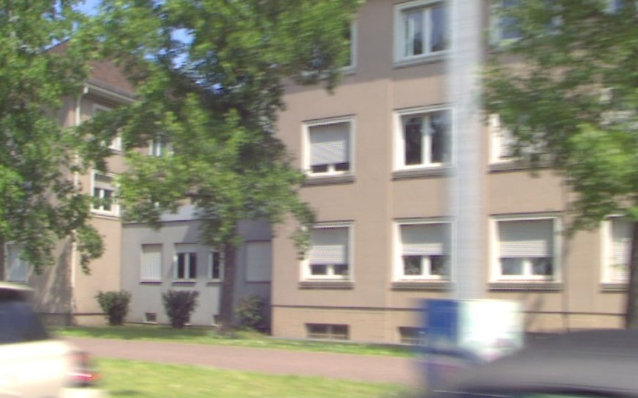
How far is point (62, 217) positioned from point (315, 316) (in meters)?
10.3

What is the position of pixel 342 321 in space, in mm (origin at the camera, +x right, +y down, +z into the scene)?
(804, 4141, 24826)

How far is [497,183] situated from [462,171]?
18.5 metres

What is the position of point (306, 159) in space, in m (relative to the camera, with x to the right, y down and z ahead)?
(-0.48, -1.36, 26.32)

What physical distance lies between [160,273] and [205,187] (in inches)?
582

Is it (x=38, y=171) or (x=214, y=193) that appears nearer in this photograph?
(x=214, y=193)

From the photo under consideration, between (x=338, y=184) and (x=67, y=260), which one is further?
(x=67, y=260)

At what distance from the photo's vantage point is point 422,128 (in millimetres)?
28743

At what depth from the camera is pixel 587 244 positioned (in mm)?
21327

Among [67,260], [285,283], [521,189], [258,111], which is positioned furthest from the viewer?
[67,260]

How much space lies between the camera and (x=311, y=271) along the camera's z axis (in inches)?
1026

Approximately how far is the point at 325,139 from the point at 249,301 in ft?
21.6

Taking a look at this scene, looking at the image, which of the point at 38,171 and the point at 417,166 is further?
the point at 38,171

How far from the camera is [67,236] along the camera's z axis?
86.9 feet

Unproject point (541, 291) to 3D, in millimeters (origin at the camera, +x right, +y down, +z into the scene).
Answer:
(6683, 2698, 21775)

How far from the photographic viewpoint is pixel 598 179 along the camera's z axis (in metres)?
13.9

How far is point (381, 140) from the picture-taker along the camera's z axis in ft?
81.7

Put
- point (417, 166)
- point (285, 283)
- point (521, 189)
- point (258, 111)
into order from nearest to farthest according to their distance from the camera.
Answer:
point (258, 111)
point (521, 189)
point (417, 166)
point (285, 283)

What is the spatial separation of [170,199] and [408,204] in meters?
9.30

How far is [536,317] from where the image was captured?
2178cm

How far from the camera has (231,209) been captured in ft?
67.3

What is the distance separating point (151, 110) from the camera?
2024cm

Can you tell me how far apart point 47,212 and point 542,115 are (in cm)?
1890
